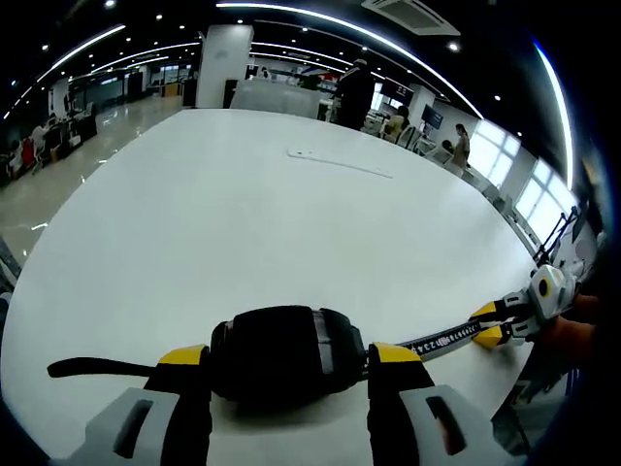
1. depth from camera for the spot at (396, 356)
0.084 m.
2. Can you tell how far the spot at (154, 351) is from the camera?
0.117 m.
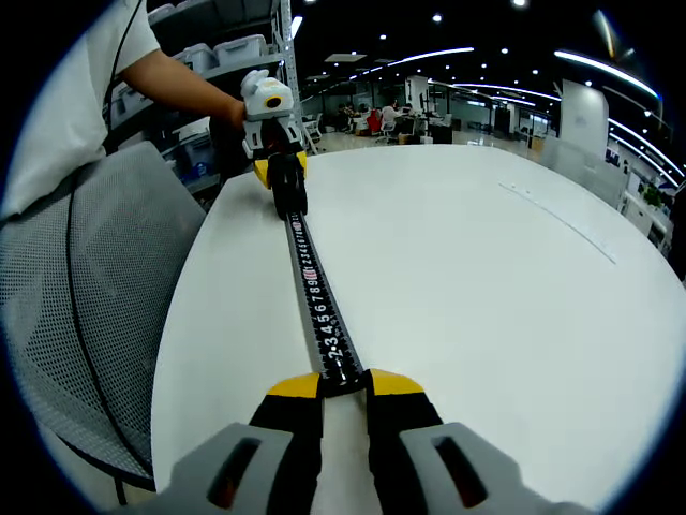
3. depth from camera for the spot at (322, 104)
5.034 m.
4. Can you tell how far the spot at (417, 78) is from the camera?
4.366 m.
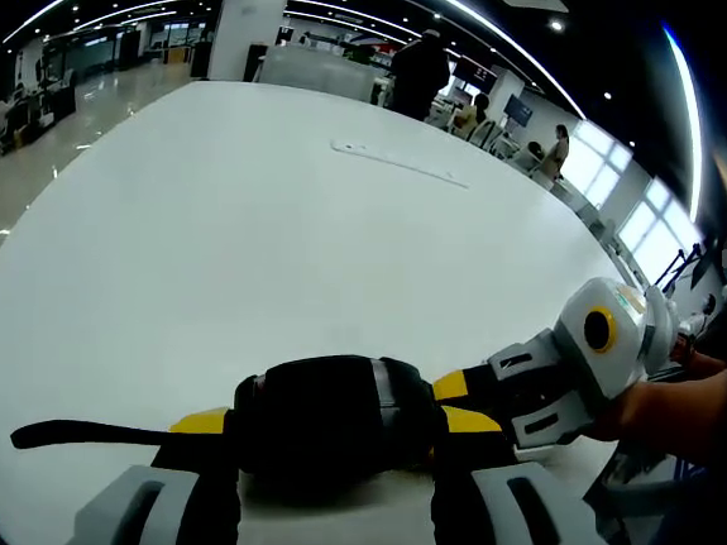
5. depth from camera for the spot at (392, 334)
0.204 m.
6. Can you tell how far the spot at (526, 85) is from the camera?
4.370 m.
